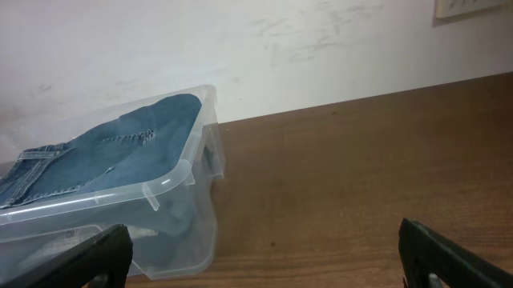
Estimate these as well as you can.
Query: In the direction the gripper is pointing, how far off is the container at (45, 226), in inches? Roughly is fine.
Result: about 4in
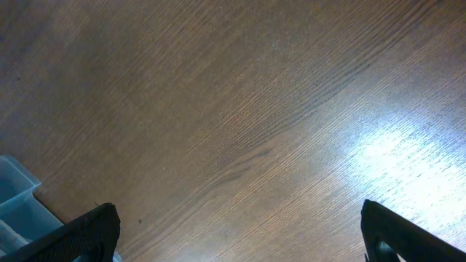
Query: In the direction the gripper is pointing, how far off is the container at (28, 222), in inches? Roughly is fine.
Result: about 7in
